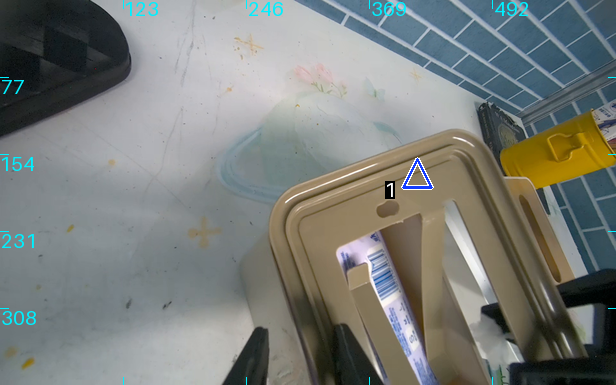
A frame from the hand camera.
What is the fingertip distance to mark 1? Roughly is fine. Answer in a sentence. The gap between the jaw tips and mark 1 is about 91 millimetres.
